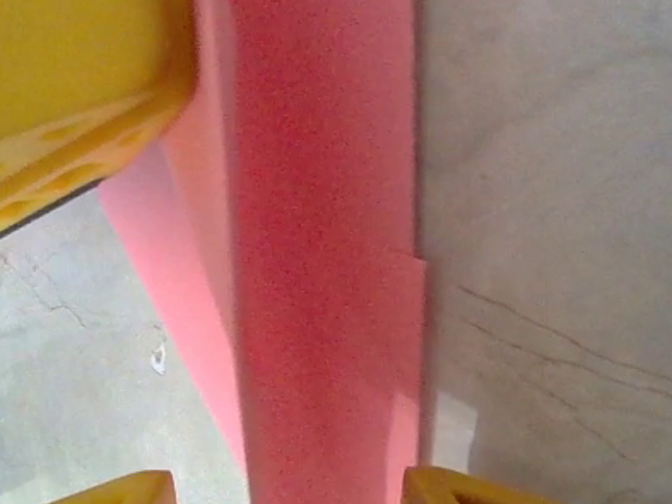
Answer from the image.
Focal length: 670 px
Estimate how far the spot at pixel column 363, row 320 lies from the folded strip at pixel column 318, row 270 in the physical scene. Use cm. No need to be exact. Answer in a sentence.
The spot at pixel column 363, row 320 lies at a distance from the folded strip at pixel column 318, row 270 of about 1 centimetre.
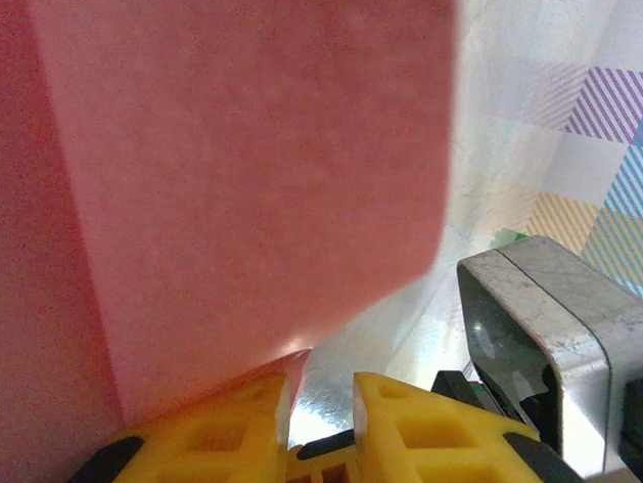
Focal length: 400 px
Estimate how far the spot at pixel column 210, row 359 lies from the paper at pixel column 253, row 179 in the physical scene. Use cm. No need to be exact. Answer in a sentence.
The spot at pixel column 210, row 359 lies at a distance from the paper at pixel column 253, row 179 of about 4 centimetres.
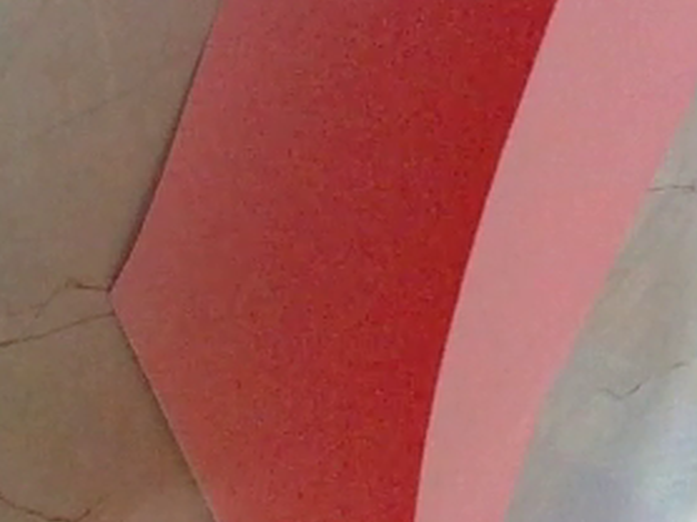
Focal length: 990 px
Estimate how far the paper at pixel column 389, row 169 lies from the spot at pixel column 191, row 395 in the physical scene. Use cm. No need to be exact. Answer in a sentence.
The paper at pixel column 389, row 169 lies at a distance from the spot at pixel column 191, row 395 of about 3 centimetres.
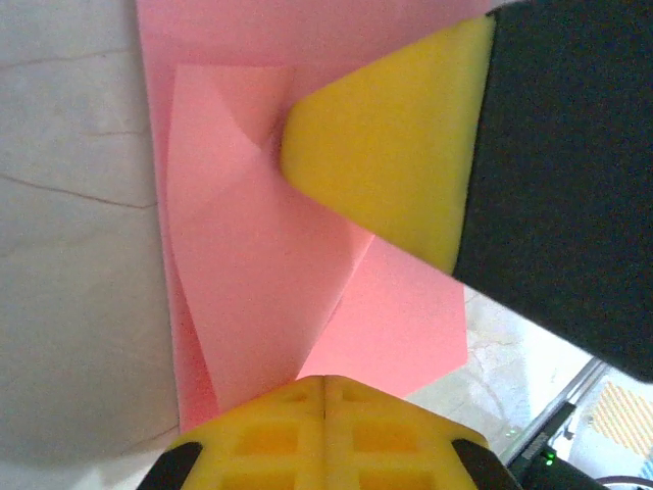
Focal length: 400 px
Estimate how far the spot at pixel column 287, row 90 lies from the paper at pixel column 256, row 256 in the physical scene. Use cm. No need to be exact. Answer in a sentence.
The spot at pixel column 287, row 90 lies at a distance from the paper at pixel column 256, row 256 of about 3 centimetres.
